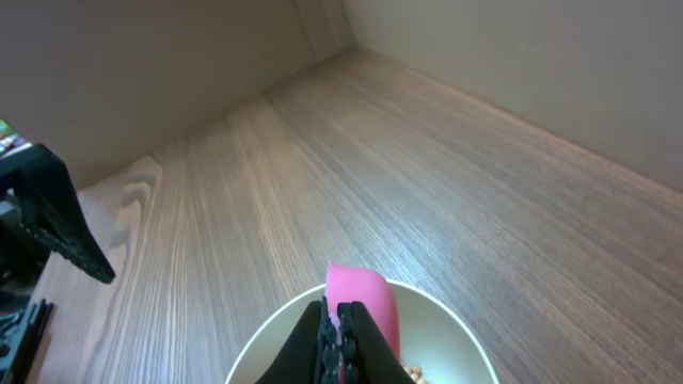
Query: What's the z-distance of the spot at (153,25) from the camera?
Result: 28.2 inches or so.
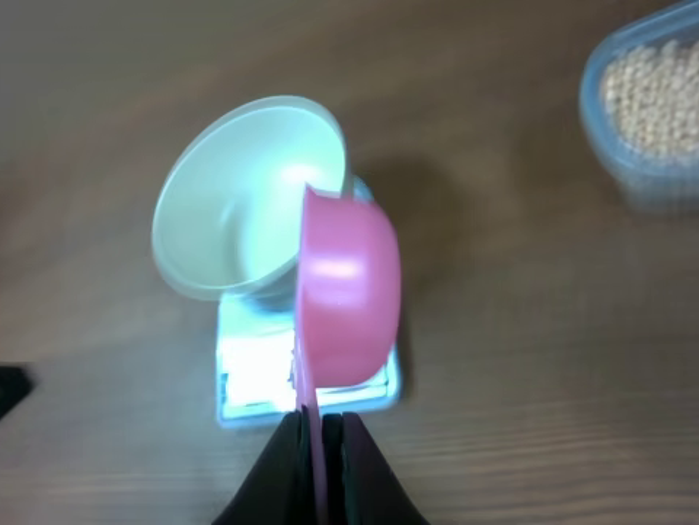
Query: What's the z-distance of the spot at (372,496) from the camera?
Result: 2.4 inches or so.
